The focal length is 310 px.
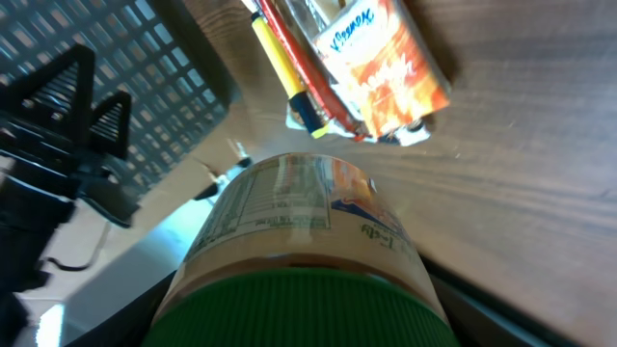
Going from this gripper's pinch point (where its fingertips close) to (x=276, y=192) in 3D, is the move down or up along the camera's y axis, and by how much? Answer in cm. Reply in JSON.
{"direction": "up", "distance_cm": 3.0}

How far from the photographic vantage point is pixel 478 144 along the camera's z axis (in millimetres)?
207

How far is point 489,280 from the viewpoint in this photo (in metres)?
0.321

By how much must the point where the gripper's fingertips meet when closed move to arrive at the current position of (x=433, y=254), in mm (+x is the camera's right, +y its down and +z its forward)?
(158, 68, 292)

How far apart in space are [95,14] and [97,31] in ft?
0.064

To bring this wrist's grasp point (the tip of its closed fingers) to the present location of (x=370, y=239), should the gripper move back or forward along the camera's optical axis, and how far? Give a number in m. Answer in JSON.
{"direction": "back", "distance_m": 0.026}

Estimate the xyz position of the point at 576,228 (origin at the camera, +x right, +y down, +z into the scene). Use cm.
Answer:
(16.8, 3.5, 19.2)

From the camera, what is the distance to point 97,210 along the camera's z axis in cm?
42.3

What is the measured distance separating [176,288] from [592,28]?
171 millimetres

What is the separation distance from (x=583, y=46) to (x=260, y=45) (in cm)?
29.7

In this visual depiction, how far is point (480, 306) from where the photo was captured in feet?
1.162

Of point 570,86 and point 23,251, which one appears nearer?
point 570,86

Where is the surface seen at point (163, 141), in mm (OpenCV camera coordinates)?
(-213, -46, 465)

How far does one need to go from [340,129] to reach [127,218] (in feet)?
1.225

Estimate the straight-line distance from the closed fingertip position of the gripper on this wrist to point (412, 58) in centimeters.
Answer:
13.4

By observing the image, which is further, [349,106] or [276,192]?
[349,106]

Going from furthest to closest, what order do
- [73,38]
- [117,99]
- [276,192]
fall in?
[73,38], [117,99], [276,192]

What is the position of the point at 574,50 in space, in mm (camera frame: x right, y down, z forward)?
(113, -51, 131)

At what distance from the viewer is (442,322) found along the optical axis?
2.47 inches

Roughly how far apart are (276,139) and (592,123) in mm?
465

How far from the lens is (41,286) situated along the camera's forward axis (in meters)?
0.292

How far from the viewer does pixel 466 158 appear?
0.226m

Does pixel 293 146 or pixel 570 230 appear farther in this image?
pixel 293 146

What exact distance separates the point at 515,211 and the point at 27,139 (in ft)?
1.225

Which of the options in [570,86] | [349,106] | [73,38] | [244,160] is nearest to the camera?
[570,86]

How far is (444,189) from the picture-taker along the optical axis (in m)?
0.273

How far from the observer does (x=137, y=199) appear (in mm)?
465
